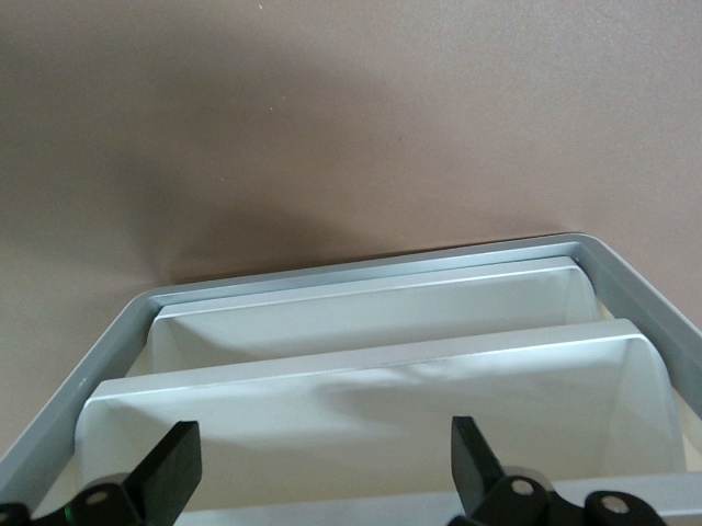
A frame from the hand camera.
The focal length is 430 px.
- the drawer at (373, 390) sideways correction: 1.9 cm right
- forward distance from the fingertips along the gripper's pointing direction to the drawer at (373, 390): 2.5 cm
